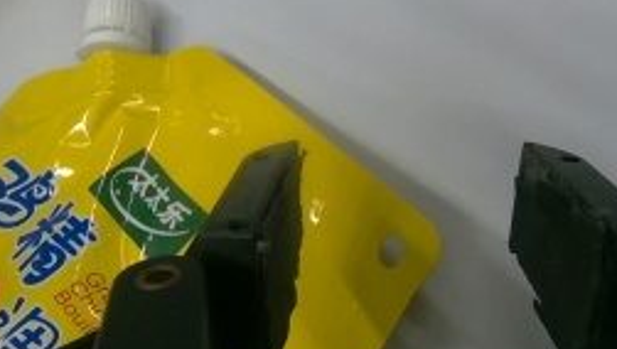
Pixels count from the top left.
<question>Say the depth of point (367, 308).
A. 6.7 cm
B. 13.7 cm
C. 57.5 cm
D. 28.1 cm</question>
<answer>B</answer>
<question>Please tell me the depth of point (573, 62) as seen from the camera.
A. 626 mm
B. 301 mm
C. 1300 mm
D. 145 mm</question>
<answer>D</answer>
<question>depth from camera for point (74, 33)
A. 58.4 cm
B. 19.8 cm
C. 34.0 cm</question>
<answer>B</answer>
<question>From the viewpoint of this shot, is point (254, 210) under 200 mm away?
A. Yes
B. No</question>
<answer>A</answer>
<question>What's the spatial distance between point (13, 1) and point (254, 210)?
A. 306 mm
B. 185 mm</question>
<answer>B</answer>
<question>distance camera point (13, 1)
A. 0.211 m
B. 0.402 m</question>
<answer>A</answer>
